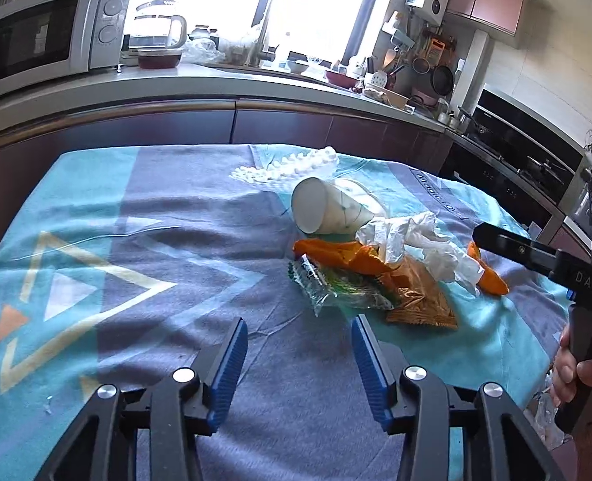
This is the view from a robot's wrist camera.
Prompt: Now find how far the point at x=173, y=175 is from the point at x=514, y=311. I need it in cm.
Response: Around 45.1 centimetres.

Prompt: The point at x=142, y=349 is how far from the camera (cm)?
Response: 13.0 centimetres or so.

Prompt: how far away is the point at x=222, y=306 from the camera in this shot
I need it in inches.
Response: Its depth is about 6.8 inches.

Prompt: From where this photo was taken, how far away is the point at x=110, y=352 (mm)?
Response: Somewhere near 121 millimetres.

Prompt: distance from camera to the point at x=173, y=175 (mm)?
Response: The point at x=173, y=175 sits about 284 millimetres away.

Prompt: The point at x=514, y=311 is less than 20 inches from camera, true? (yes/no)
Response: Yes

